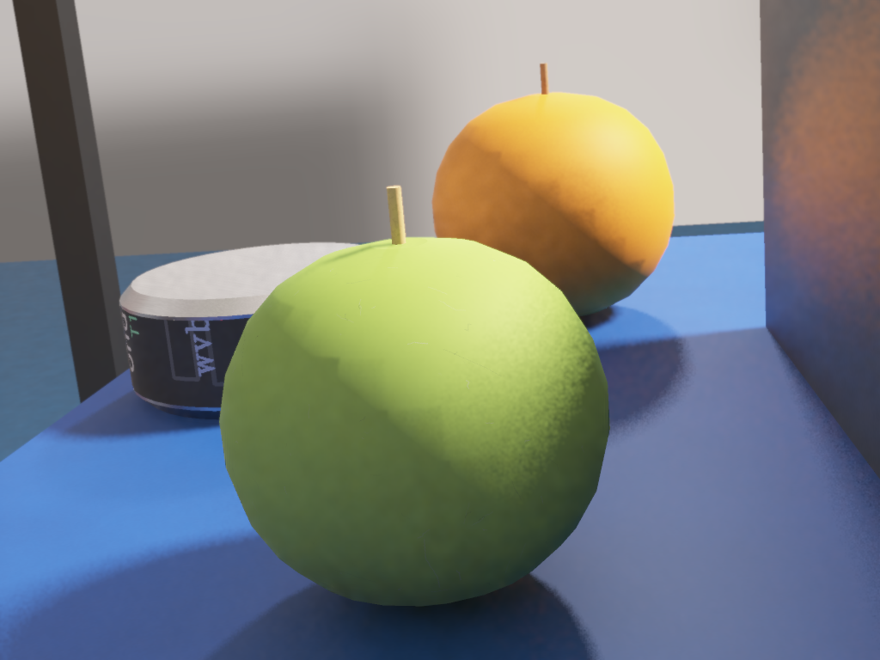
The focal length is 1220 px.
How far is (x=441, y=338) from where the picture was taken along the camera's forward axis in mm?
196

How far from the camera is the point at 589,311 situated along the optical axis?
1.335ft

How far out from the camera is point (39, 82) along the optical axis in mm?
1538

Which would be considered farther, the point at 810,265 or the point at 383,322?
the point at 810,265

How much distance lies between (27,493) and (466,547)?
147 millimetres

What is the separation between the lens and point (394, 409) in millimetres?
192

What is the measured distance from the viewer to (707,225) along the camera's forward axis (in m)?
4.576

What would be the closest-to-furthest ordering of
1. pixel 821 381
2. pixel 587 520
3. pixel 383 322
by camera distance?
pixel 383 322 < pixel 587 520 < pixel 821 381

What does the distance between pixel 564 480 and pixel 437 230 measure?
215 mm

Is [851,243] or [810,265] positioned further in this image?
[810,265]

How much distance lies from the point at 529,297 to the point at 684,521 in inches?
2.82

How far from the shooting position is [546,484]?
201mm

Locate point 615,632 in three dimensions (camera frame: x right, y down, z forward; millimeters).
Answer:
(30, 52, 211)

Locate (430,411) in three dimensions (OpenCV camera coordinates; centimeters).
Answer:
(-0.1, 1.3, 19.2)

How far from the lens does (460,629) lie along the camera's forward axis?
0.216 m

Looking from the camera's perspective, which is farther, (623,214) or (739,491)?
(623,214)

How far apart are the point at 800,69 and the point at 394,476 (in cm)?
18.2

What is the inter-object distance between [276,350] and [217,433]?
135 millimetres

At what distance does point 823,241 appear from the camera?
302 mm

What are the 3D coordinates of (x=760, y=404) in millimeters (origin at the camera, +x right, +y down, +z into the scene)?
(83, 19, 317)

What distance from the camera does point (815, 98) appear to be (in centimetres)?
30.1

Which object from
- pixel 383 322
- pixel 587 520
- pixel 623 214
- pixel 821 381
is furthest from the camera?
pixel 623 214
